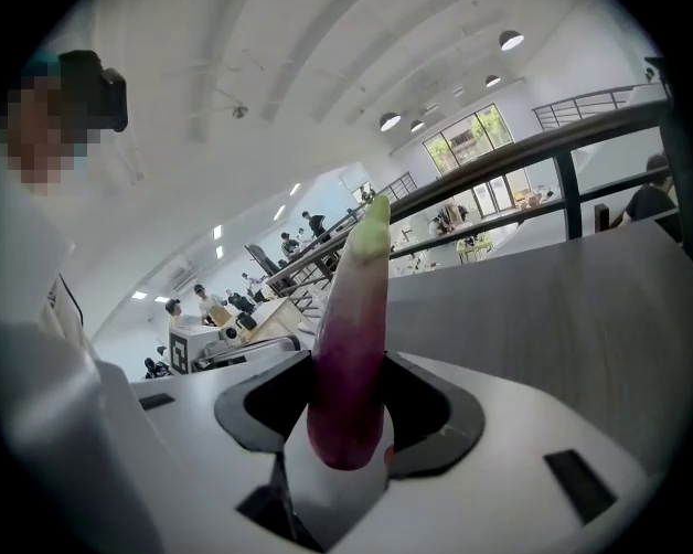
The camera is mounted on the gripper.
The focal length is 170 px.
depth of the surface at (424, 256) (centimeters) ... 643
depth of the surface at (311, 117) (centimeters) ... 311
depth of the eggplant at (351, 359) (centimeters) ... 9
depth of the surface at (432, 350) (centimeters) ... 35
depth of the surface at (204, 272) (centimeters) ... 516
depth of the surface at (477, 145) (centimeters) ... 452
